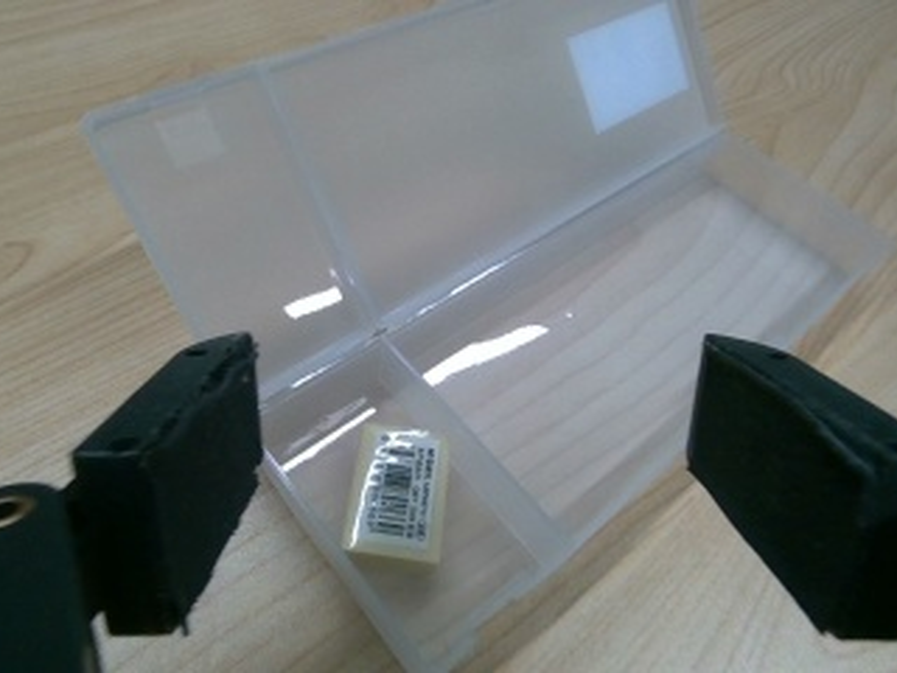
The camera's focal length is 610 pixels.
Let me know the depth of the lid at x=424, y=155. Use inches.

about 6.6 inches

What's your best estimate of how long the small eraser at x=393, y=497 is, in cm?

about 3.2 centimetres

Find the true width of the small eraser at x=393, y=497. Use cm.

about 2.2 centimetres

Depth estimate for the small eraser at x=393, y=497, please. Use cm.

about 14.7 centimetres

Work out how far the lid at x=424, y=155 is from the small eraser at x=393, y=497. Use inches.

about 3.6 inches

